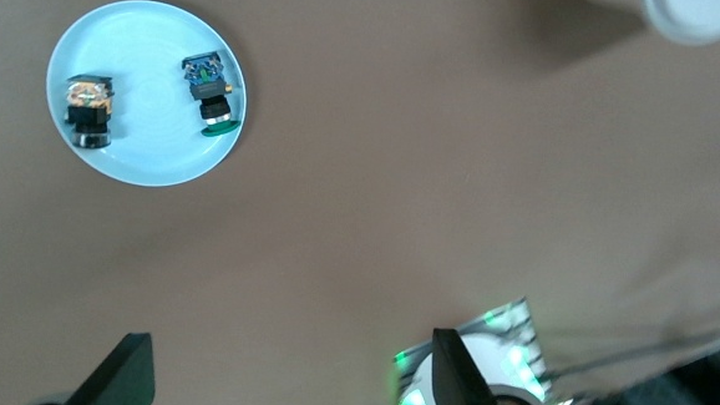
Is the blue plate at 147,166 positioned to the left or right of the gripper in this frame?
left
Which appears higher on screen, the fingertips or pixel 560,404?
the fingertips
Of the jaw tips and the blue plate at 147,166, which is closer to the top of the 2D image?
the blue plate at 147,166
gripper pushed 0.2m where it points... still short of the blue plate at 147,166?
yes
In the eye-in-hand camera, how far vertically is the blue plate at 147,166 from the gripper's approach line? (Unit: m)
up by 0.024m
